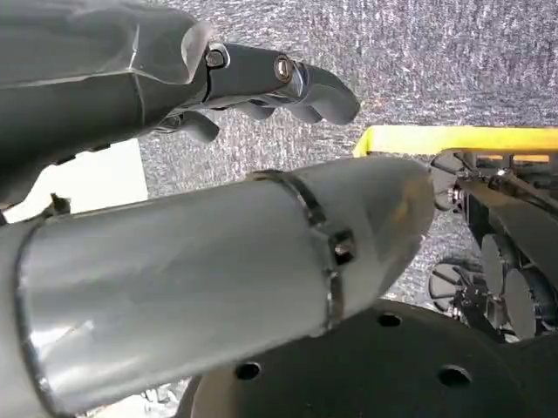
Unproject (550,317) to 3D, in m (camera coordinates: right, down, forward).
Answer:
(0.169, 0.068, 0.244)

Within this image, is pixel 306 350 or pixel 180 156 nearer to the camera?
pixel 306 350

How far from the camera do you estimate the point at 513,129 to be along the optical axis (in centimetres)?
49.6

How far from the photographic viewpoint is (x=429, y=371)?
0.386ft

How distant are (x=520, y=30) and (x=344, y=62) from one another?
0.234 m

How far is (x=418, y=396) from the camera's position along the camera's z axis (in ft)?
0.362

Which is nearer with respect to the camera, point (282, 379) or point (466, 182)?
point (282, 379)

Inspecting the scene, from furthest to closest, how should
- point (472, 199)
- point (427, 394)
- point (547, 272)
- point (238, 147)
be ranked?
1. point (238, 147)
2. point (472, 199)
3. point (547, 272)
4. point (427, 394)

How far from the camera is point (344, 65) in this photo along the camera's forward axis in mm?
610

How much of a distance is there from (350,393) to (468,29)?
525 millimetres

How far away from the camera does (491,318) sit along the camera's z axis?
1.701 ft

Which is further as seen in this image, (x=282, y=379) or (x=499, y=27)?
(x=499, y=27)

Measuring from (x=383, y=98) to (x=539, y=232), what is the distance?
34.4 centimetres

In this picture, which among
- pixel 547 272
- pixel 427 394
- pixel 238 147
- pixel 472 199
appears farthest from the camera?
pixel 238 147

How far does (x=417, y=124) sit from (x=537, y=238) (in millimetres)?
308

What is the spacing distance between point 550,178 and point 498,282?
0.770 ft

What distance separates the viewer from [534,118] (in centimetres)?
48.1

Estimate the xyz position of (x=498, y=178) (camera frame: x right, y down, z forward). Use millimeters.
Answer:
(268, -37, 478)

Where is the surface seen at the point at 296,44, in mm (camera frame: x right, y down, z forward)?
(30, -281, 651)

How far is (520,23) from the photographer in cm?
46.4

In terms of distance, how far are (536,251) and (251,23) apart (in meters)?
0.604

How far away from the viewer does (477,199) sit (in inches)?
16.61

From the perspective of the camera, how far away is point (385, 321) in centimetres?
14.4
